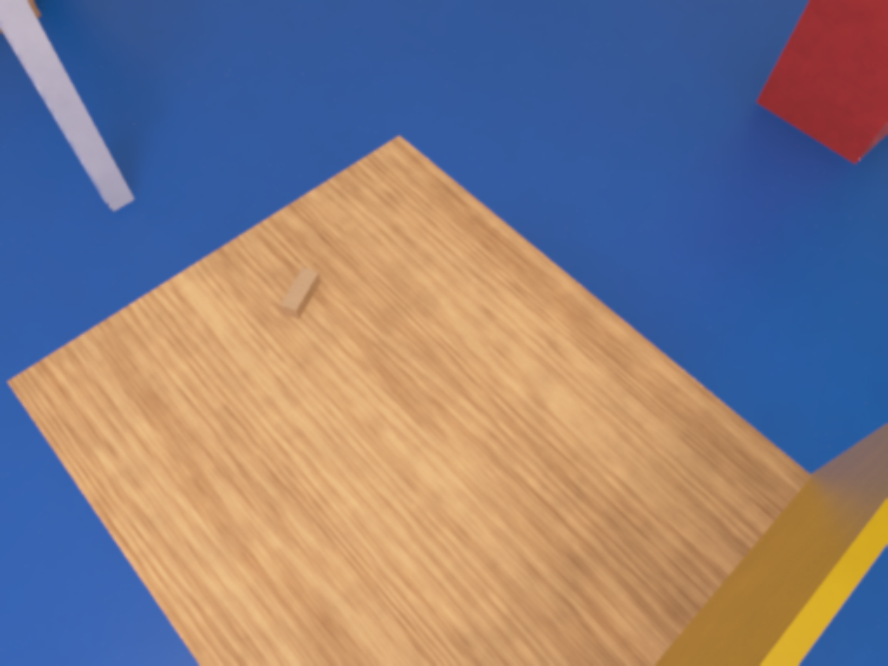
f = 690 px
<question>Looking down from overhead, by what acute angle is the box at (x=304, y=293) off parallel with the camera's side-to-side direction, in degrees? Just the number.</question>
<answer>69</answer>
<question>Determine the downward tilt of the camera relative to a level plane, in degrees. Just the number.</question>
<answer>60</answer>
